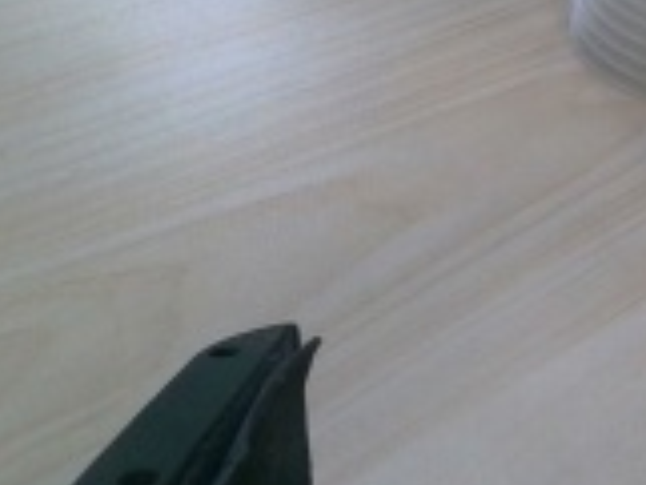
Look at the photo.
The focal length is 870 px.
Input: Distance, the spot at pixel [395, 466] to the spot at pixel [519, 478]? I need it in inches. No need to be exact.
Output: 1
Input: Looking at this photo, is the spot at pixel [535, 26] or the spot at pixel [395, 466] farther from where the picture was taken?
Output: spot at pixel [535, 26]
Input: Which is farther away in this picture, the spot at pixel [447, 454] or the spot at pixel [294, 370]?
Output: spot at pixel [447, 454]
